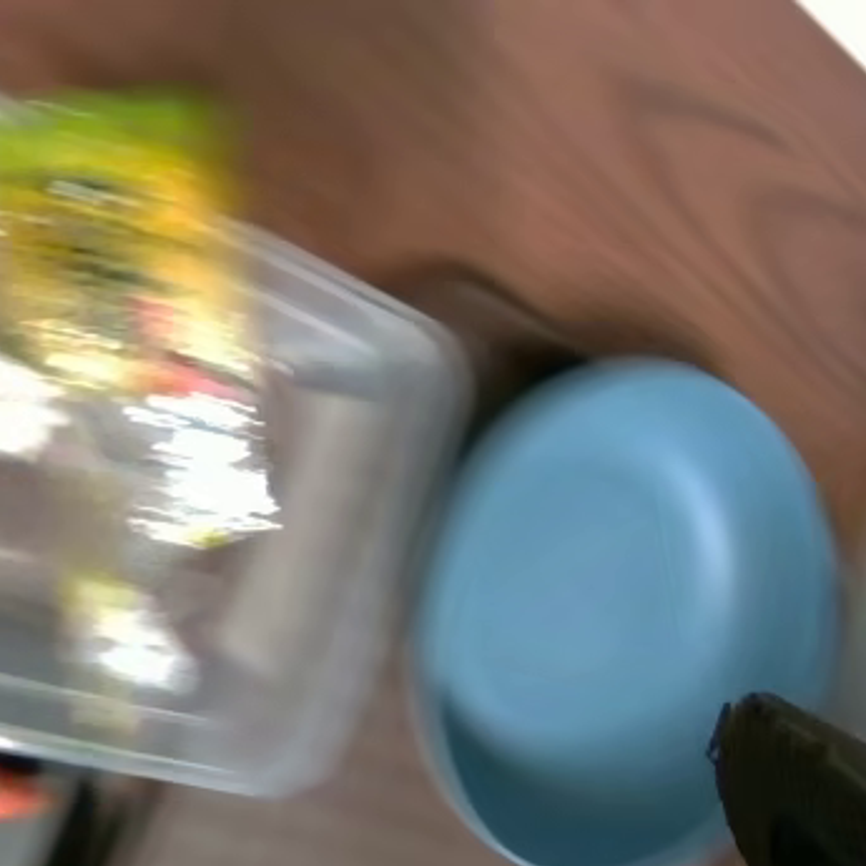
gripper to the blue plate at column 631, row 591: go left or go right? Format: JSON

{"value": "right"}

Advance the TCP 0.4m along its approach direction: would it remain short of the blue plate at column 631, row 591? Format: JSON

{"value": false}

